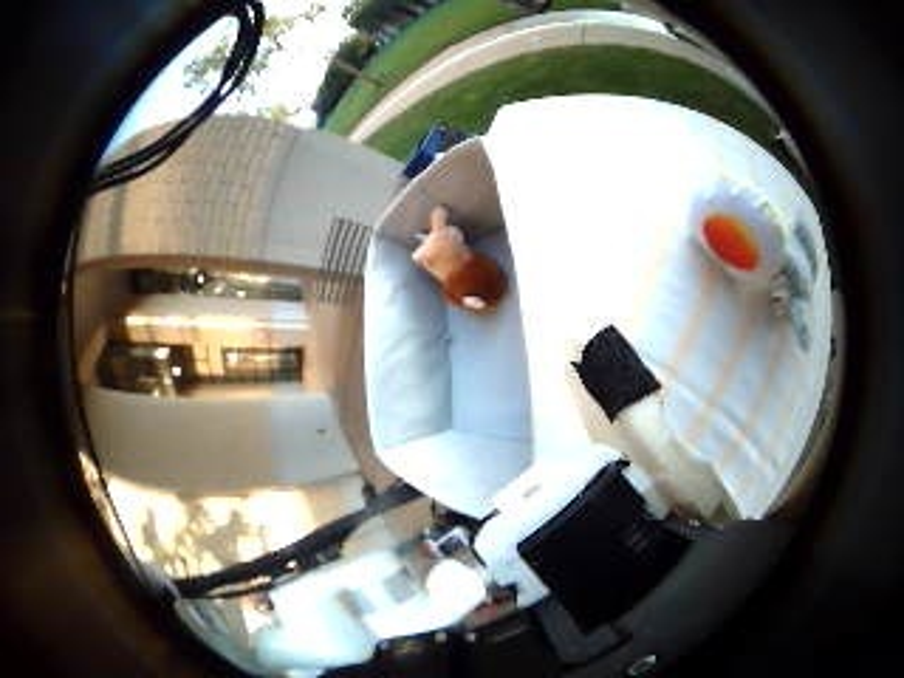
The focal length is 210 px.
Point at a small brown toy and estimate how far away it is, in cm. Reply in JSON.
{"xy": [473, 278], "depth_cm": 28.6}
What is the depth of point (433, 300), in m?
0.378
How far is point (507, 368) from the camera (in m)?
0.300
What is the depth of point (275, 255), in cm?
95.3
